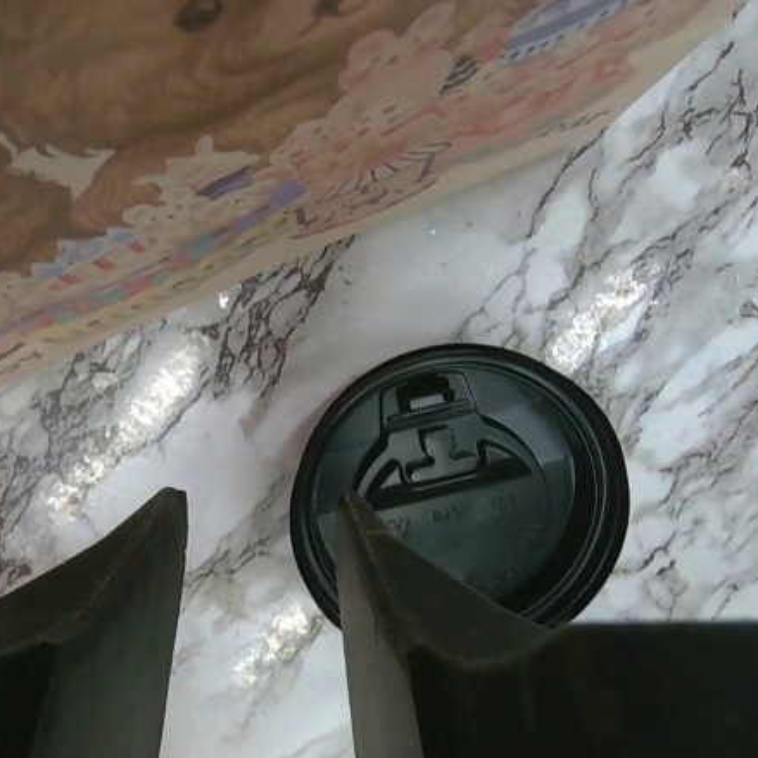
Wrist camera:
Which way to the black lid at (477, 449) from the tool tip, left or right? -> right
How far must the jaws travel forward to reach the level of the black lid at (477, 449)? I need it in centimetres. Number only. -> 3.7
